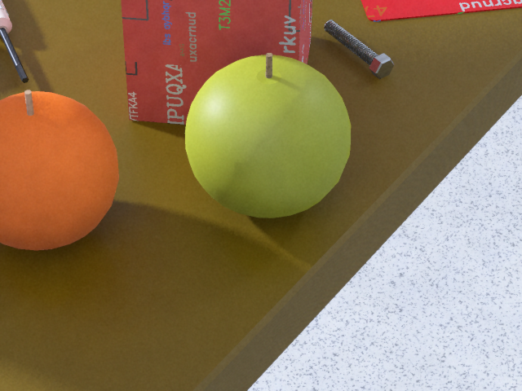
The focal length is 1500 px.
- I want to know how far the bolt at column 375, row 61 is from the point at column 307, row 272. Report lengths in inches.
- Best guess: 4.9 in.
- If I'm looking through this camera, how far away is the point at column 259, row 34? Report lengths in inches.
- It's roughly 23.4 in from the lens.
- how far away is the bolt at column 375, row 61 from the camera in this shot
Report lengths in inches.
- Looks like 25.6 in.
- If I'm looking through this camera, how far away is the point at column 61, row 125? Report lengths in inches.
- Somewhere near 21.5 in.
- Guess how far the point at column 259, row 49 is from the lens. Report lengths in inches.
- The camera is 23.6 in from the point at column 259, row 49.
- Give an estimate of the distance between the point at column 61, row 125 and the point at column 134, row 47. Report lengths in inches.
- Roughly 2.8 in in a straight line.
- Which of the two, the point at column 382, row 199 or the point at column 106, row 10, is further from the camera?
- I think the point at column 106, row 10.
